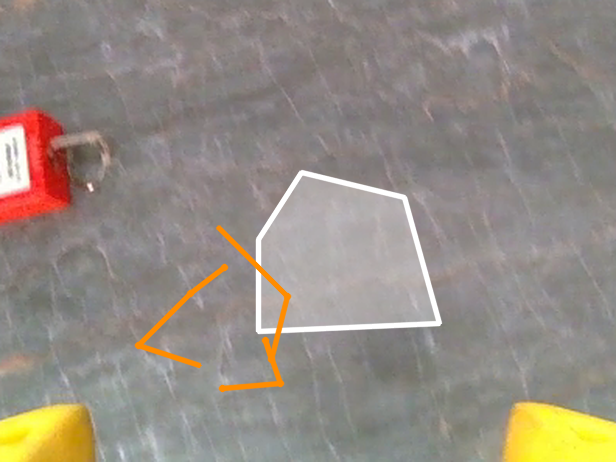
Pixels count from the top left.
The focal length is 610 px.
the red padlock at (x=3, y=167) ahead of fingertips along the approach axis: 0.156 meters
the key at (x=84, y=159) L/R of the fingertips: left
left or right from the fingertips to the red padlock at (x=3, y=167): left
